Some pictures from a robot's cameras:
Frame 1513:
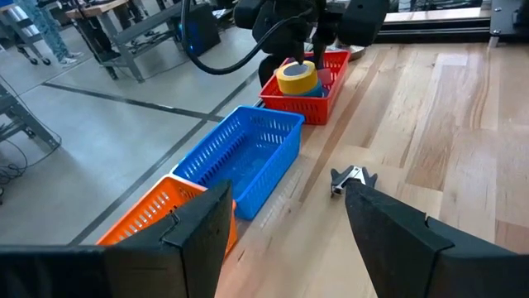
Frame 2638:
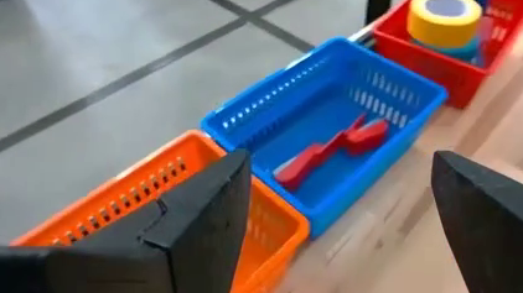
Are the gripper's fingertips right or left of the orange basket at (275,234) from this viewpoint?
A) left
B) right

B

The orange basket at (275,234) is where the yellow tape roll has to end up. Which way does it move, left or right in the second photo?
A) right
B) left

B

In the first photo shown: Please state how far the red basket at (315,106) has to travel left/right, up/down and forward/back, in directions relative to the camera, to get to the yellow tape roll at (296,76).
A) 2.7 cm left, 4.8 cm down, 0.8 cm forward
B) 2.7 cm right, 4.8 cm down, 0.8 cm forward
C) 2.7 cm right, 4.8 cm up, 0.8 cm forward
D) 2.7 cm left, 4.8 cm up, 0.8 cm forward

D

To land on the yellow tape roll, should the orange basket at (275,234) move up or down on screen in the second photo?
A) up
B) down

A

